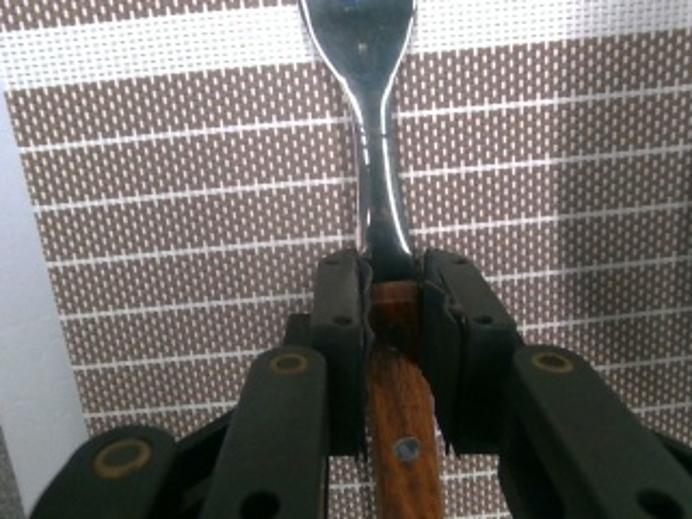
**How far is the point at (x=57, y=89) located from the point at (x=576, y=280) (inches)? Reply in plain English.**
The point at (x=57, y=89) and the point at (x=576, y=280) are 4.8in apart.

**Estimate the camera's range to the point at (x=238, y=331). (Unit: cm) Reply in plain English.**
The z-distance from the camera to the point at (x=238, y=331) is 11.3cm.

